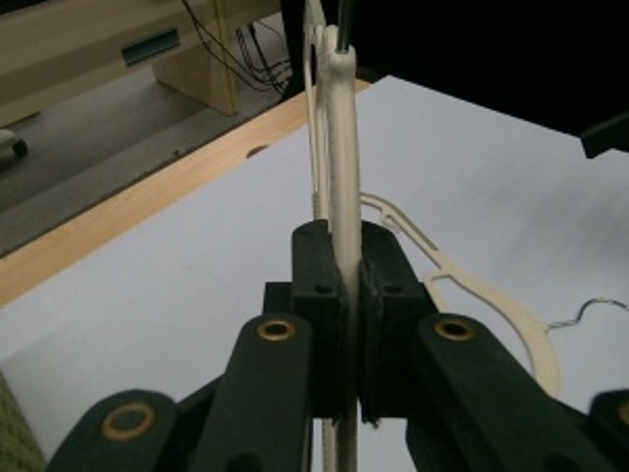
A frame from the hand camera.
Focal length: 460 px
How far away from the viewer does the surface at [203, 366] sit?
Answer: 359 mm from the camera.
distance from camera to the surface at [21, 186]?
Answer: The surface at [21, 186] sits about 1556 mm away.
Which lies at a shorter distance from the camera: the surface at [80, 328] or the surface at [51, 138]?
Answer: The surface at [80, 328], I think.
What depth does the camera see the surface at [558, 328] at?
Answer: It's about 371 mm away.
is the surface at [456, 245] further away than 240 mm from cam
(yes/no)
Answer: Yes
